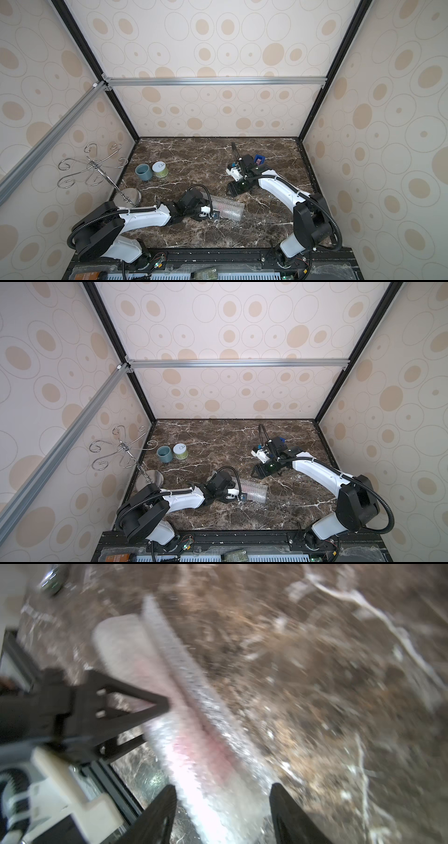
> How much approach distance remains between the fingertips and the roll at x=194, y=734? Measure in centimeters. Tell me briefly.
8.6 cm from the fingertips.
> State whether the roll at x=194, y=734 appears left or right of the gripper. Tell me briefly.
Pretty sure it's left.
